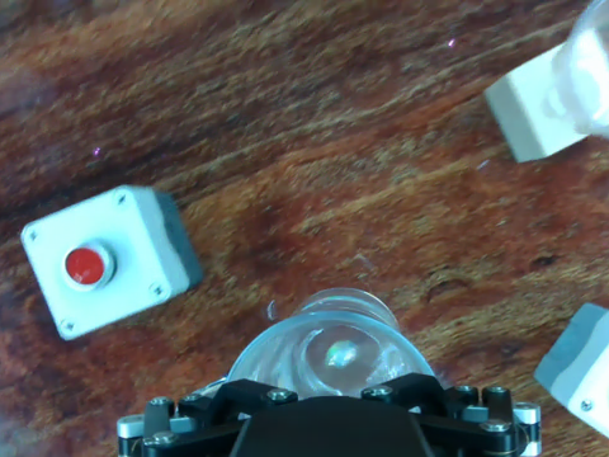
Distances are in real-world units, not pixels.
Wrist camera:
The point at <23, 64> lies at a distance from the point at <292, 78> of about 20.5 centimeters.
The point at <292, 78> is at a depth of 43.5 centimeters.
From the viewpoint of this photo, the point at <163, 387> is 45.3 centimeters away.
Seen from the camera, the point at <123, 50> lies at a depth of 44.4 centimeters.
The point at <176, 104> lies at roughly 44.3 centimeters from the camera.
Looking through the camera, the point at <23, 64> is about 45.1 centimeters away.
